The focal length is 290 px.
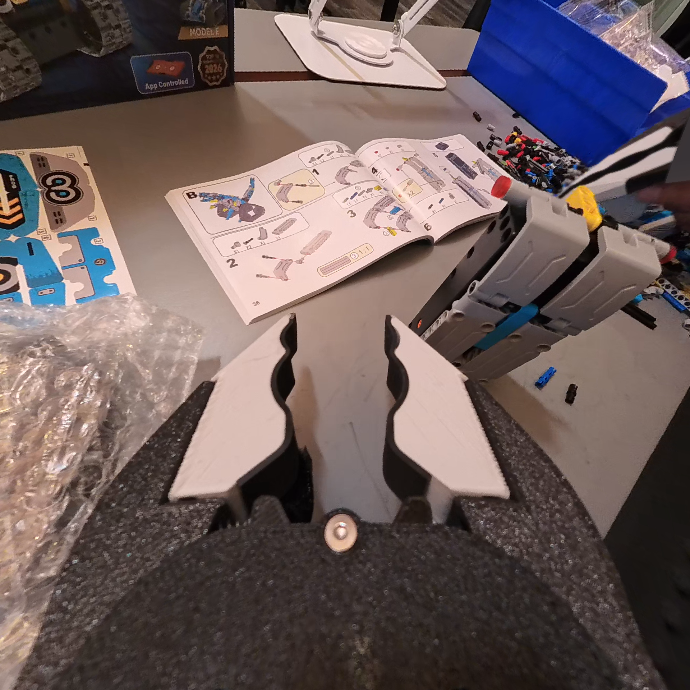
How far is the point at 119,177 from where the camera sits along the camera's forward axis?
212 millimetres

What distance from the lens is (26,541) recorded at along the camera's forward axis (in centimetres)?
8.2

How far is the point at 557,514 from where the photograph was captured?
2.29 inches

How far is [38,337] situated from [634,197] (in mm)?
463

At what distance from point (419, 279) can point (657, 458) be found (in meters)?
0.210

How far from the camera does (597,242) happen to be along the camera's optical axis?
0.380 ft

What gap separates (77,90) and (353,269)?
256 millimetres

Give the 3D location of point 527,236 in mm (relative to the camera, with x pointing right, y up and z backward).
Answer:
(68, 41, -108)

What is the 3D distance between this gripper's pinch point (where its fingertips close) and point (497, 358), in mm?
92

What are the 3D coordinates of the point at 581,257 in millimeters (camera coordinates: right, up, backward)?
(95, 35, -116)

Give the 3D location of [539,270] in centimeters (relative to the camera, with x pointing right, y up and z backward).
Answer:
(7.8, 3.0, -11.6)

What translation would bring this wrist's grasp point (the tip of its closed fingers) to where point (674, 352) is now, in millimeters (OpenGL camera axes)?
(311, -21, -120)

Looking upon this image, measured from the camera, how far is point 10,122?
0.211 m

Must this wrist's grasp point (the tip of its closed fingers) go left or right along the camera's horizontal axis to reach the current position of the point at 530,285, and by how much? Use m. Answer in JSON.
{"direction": "right", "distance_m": 0.078}

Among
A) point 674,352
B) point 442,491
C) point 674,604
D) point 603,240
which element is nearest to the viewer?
point 442,491

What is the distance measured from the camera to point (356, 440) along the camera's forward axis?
16.6 cm

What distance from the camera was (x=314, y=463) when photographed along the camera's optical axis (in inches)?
6.13

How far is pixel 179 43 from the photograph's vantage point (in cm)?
24.6

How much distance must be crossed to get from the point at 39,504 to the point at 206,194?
211 mm

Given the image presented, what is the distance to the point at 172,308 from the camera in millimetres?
176

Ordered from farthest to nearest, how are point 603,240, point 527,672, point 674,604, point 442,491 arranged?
point 674,604, point 603,240, point 442,491, point 527,672

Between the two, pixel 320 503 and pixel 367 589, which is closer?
pixel 367 589

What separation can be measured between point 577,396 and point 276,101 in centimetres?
39.9

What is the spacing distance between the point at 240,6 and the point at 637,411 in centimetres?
294.0

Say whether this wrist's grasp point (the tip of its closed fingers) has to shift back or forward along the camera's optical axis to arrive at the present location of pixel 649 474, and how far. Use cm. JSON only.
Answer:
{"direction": "forward", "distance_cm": 4.4}

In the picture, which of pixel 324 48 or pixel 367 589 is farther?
pixel 324 48

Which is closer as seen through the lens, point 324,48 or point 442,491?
point 442,491
